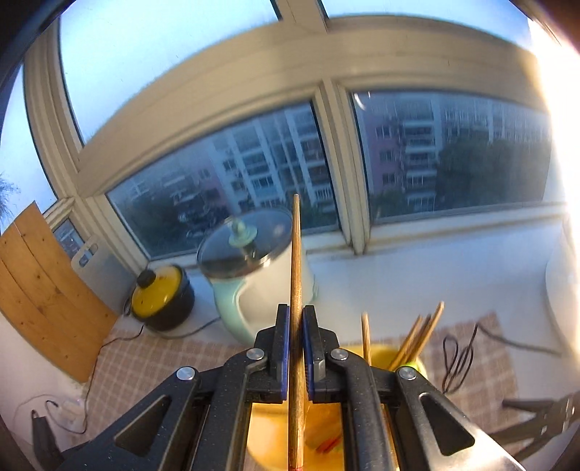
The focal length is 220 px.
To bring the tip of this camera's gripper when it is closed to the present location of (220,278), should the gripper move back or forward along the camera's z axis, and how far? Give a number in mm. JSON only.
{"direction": "forward", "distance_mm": 157}

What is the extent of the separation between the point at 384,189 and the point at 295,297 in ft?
1.240

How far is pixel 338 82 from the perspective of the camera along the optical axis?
0.841 ft

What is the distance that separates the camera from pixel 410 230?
0.437 meters

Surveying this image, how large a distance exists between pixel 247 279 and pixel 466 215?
50.3 centimetres

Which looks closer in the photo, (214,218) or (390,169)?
(390,169)

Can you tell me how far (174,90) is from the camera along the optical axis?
0.870ft

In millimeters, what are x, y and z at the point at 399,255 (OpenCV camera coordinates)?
(220, 8, 420)

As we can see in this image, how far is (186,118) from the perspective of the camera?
0.301m

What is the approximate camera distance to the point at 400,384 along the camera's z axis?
0.060 meters

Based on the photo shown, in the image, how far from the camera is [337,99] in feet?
0.894

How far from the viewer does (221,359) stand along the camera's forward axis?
1.132 feet

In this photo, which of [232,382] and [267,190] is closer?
[232,382]

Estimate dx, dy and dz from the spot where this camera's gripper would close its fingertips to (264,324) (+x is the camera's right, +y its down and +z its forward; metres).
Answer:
(-0.044, 0.074, 0.199)

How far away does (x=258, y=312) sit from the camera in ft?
1.025

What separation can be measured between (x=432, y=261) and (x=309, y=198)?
28.7 centimetres

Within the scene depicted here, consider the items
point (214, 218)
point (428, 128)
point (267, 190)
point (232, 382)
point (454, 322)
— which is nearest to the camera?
point (232, 382)

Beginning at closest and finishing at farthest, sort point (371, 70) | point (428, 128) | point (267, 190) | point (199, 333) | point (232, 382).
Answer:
point (232, 382) < point (371, 70) < point (428, 128) < point (199, 333) < point (267, 190)

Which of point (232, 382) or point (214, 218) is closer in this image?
point (232, 382)

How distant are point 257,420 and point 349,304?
0.264m

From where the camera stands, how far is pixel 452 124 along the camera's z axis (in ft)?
0.963

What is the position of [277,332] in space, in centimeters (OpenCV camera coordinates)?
(-0.6, 3.5, 9.2)

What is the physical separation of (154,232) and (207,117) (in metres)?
0.419

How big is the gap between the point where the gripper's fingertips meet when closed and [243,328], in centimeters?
17.9

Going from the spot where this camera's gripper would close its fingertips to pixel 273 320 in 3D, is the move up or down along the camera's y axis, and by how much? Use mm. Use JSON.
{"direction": "down", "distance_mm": 70}

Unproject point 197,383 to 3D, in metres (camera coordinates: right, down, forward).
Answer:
(-0.033, 0.046, 0.062)

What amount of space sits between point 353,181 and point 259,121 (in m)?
0.205
